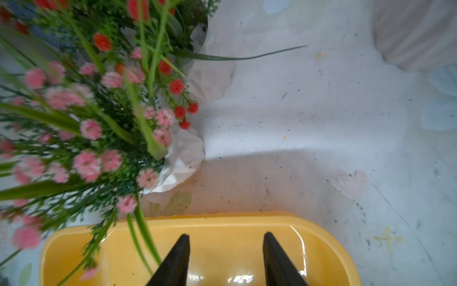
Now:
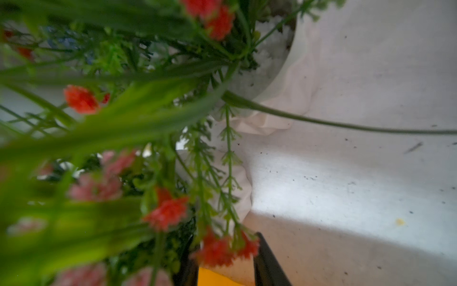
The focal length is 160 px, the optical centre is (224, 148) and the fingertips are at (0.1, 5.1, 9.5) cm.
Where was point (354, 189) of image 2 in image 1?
[262, 125]
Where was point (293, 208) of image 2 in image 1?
[231, 148]
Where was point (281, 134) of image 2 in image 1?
[217, 101]
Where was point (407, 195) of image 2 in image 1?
[285, 121]
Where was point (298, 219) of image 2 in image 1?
[235, 154]
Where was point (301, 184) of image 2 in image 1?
[234, 131]
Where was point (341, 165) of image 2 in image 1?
[253, 113]
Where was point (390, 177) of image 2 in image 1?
[277, 113]
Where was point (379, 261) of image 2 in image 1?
[280, 163]
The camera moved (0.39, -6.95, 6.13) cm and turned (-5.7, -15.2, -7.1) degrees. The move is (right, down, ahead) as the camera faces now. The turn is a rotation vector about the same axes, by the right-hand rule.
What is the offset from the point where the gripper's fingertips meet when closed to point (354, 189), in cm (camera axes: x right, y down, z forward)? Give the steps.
Match in image 1: (262, 125)
Lens distortion: small, but non-square pixels can throw off triangulation
Estimated depth: about 12.9 cm
Right of the camera: about 10.5 cm
Down from the camera: about 3.1 cm
From the fingertips = (right, down, depth) - fingertips = (10.5, 3.1, 12.9) - (0.1, 5.1, 9.5) = (10.4, -2.0, 3.4) cm
Between the fingers? no
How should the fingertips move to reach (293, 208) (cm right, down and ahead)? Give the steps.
Match in image 1: (231, 148)
Lens distortion: small
With the camera's turn undone = (231, 148) rotated by (5.7, 15.2, 7.1) degrees = (276, 135)
Shift in y = 135 - 208 = -73 px
Pixels from centre = 135 - 148 = -13 px
Depth = (focal length * move down - pixels from centre * move ahead) / shift = (160 * (-6.95) - (-13) * 6.13) / (-73) = (-1112 - (-79.69)) / (-73) = -1032.31 / (-73) = 14.1 cm
Right of the camera: about 6.1 cm
Down from the camera: about 5.0 cm
From the fingertips = (right, down, depth) - fingertips = (6.1, 5.0, 14.1) - (0.1, 5.1, 9.5) = (6.0, -0.1, 4.6) cm
Between the fingers? no
